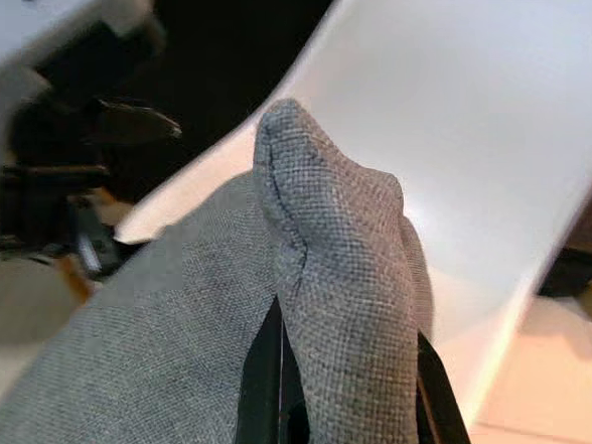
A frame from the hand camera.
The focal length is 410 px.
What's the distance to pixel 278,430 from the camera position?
0.062 meters

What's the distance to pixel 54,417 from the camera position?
0.107 meters

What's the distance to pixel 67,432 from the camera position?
0.102 meters

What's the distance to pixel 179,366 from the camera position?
0.104 meters

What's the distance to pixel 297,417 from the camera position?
0.064 meters

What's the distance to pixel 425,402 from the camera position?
0.064 meters

